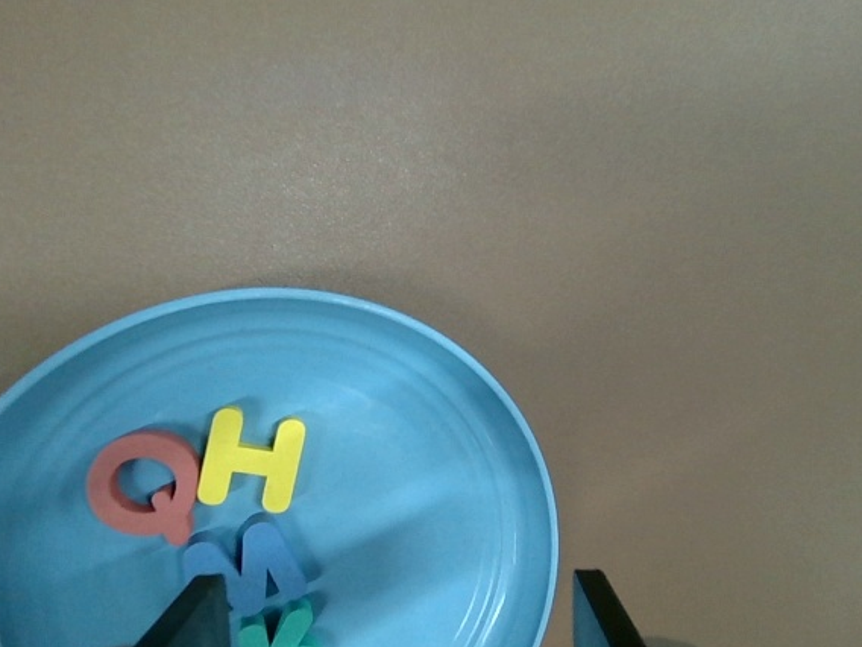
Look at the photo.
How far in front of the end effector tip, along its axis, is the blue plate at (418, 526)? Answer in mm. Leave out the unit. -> 53
